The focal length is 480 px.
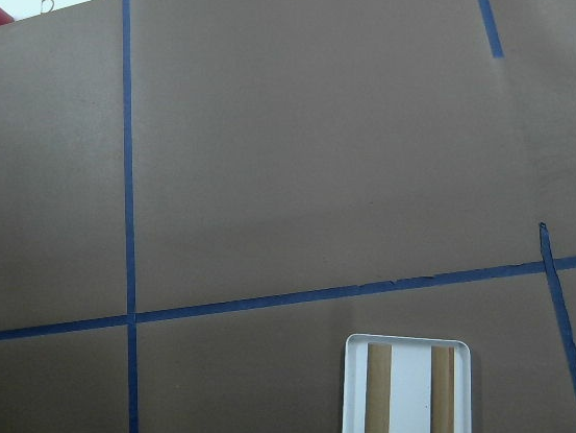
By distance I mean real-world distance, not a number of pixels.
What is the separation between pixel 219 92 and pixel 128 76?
0.389 feet

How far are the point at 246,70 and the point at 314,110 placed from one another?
0.306ft

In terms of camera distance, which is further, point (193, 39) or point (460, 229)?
point (193, 39)

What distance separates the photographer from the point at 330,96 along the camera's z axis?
50.3cm

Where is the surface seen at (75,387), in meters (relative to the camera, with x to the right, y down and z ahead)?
(-0.215, 0.173, 0.493)

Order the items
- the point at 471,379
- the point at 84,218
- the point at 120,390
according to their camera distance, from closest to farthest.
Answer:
the point at 471,379
the point at 120,390
the point at 84,218

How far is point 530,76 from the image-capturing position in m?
0.461

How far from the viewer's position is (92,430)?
0.478 m

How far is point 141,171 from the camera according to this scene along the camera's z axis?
1.753ft

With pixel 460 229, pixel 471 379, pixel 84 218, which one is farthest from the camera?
pixel 84 218

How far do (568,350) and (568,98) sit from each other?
0.745 feet

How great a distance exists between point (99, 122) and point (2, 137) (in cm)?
13.2

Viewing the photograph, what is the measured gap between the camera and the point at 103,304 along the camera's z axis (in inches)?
19.97

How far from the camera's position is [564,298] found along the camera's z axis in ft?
1.348

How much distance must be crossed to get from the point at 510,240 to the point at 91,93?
0.484 metres

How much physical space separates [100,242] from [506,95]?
0.441 m

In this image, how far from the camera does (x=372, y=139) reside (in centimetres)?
48.3

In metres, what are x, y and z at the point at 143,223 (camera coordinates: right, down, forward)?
(-0.155, 0.008, 0.519)

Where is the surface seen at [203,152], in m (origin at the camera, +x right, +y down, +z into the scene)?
(-0.091, -0.069, 0.522)

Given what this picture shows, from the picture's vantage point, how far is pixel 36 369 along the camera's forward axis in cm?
50.7

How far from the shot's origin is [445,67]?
1.583 feet

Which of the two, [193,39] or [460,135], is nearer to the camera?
[460,135]

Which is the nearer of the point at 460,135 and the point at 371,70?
the point at 460,135
